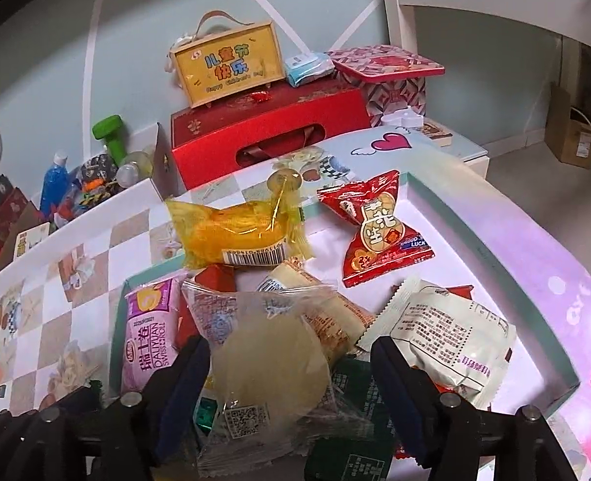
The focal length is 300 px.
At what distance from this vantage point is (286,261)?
0.21 metres

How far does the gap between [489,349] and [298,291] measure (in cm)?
12.1

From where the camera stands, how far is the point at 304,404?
129 millimetres

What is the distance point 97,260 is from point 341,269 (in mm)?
296

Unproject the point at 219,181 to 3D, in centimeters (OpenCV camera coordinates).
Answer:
(-9.8, -7.8, 37.8)

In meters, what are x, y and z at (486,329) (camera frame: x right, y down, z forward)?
(0.109, 0.048, 0.141)

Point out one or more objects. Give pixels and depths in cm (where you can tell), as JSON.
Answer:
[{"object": "clear-wrapped pale cake", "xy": [268, 365]}, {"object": "tray", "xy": [479, 251], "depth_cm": 19.2}]

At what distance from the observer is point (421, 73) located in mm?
462

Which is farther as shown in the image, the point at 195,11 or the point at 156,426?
the point at 195,11

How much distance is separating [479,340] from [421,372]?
8.3 centimetres

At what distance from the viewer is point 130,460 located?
4.6cm

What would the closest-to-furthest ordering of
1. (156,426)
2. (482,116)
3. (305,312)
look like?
(156,426) < (305,312) < (482,116)

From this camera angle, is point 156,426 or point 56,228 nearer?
point 156,426

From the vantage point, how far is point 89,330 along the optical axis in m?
0.25

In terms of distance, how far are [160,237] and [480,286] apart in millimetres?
326

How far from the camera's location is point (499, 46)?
2.407 feet

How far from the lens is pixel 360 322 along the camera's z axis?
0.17m

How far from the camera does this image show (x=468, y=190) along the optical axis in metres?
0.27
